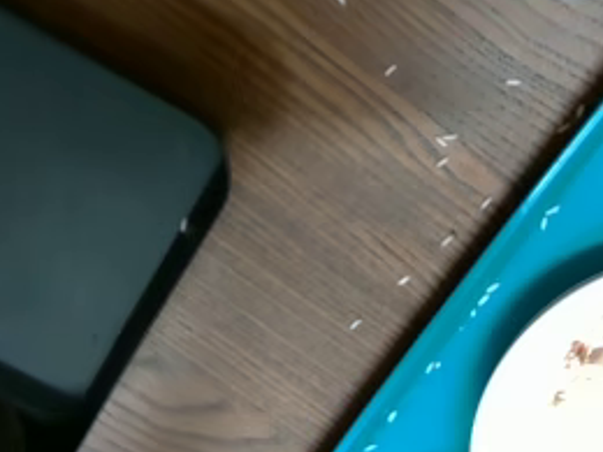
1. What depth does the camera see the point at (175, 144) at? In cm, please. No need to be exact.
32 centimeters
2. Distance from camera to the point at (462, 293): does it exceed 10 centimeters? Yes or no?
Yes
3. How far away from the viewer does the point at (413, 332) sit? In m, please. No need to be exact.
0.34 meters
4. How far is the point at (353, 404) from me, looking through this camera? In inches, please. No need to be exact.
14 inches
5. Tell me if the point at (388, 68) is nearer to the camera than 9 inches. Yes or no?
No
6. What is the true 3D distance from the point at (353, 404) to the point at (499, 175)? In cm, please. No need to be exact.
13 centimeters
